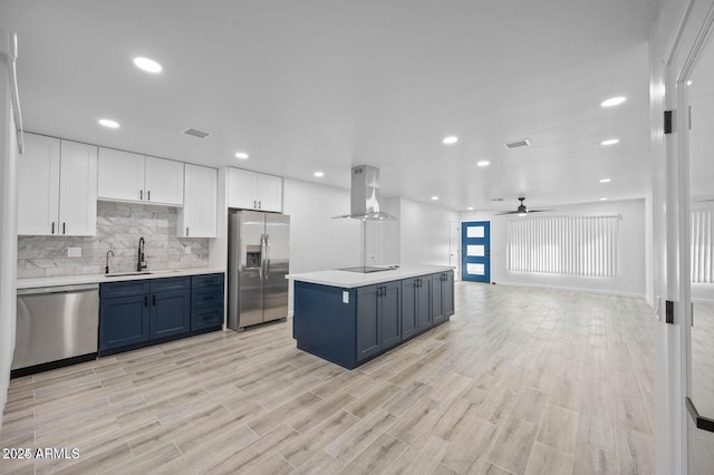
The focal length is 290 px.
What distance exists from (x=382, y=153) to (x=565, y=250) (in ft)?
24.0

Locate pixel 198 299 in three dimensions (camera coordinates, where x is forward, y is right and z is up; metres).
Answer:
(4.19, -2.28, -0.89)

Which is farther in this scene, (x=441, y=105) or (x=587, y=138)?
(x=587, y=138)

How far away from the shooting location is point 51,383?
2807 millimetres

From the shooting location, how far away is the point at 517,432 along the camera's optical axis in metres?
2.12

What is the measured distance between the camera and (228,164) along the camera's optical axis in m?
4.44

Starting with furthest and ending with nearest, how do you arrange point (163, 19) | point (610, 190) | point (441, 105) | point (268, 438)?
1. point (610, 190)
2. point (441, 105)
3. point (268, 438)
4. point (163, 19)

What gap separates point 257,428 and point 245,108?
2.58 meters

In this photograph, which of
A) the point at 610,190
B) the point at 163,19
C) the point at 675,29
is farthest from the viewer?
the point at 610,190

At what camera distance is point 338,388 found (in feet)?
8.97

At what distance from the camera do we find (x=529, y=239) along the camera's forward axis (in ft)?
29.3

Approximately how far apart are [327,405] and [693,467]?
2100mm

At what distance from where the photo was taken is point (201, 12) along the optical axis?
149cm

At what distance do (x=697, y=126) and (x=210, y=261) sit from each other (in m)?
6.27

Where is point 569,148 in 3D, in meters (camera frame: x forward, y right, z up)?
(3.52, 2.56, 1.07)

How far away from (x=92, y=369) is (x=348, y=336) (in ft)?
9.01

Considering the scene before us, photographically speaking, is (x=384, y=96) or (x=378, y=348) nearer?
(x=384, y=96)

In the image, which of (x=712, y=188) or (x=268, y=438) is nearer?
(x=268, y=438)

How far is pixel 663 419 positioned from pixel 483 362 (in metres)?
2.02

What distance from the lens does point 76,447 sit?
1.95 m

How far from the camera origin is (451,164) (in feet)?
14.1

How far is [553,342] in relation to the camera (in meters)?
4.02

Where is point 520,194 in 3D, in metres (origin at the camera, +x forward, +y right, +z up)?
(6.59, 3.69, 0.97)
